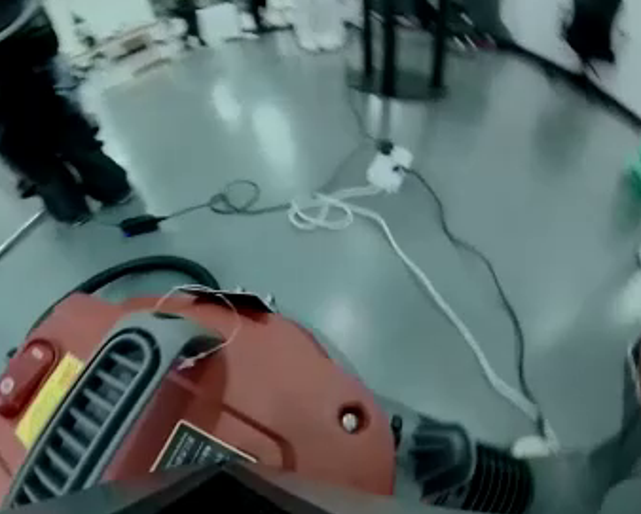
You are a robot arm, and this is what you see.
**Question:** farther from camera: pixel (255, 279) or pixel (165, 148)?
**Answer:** pixel (165, 148)

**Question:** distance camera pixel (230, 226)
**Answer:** ~33.5 inches

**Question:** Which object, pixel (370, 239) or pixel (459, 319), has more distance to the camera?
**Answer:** pixel (370, 239)

